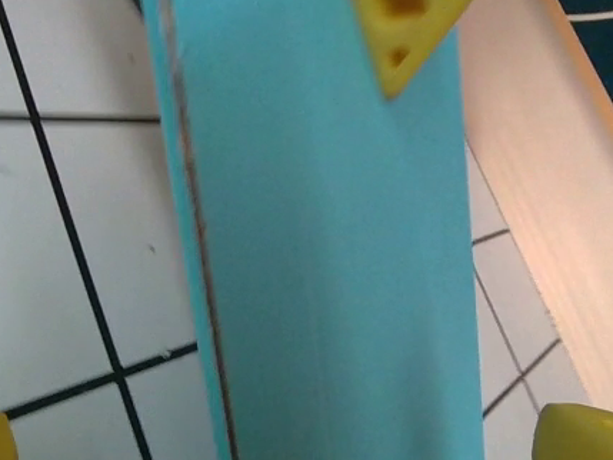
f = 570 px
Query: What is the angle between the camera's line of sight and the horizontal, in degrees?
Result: 37 degrees.
